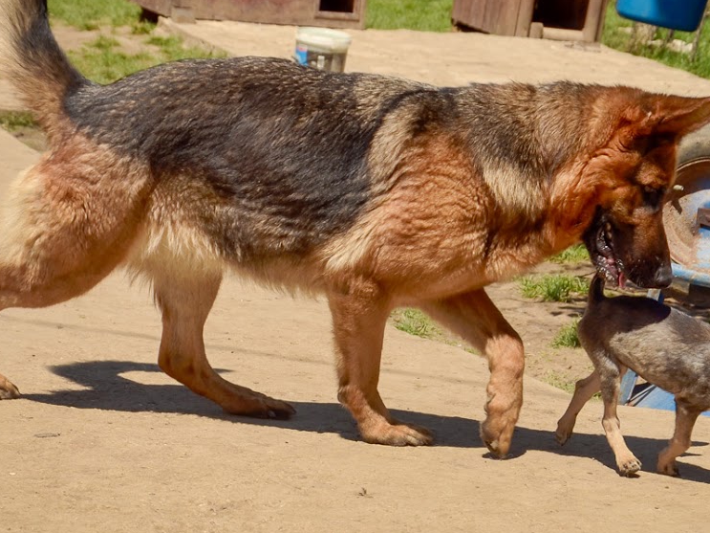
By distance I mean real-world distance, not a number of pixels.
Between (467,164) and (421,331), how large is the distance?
9.33ft

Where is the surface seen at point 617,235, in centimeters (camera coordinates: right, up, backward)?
(104, 12, -499)

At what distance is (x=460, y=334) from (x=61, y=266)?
164 centimetres

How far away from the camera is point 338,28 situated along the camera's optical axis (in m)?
18.2

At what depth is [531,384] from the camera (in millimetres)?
6798

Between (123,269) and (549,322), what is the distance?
140 inches

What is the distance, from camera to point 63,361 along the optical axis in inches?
233

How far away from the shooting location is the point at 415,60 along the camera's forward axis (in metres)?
16.1

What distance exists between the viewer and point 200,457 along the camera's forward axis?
183 inches

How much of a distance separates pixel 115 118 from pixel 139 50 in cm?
1066

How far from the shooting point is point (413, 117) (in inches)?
199

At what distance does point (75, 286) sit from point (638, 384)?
10.9ft

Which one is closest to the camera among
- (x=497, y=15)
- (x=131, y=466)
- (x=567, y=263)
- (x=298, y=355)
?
(x=131, y=466)

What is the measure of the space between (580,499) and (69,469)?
181 centimetres

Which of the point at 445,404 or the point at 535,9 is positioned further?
the point at 535,9

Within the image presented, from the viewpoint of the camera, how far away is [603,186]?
4.93 m

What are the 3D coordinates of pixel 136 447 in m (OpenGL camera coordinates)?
(-0.81, -0.67, -4.70)

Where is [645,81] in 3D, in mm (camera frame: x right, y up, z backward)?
(3658, 2323, -15773)

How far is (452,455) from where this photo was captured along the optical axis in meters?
5.10

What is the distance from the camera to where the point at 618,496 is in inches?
182

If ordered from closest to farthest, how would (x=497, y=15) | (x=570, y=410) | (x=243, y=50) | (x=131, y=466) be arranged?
(x=131, y=466), (x=570, y=410), (x=243, y=50), (x=497, y=15)

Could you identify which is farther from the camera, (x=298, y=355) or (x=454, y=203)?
(x=298, y=355)
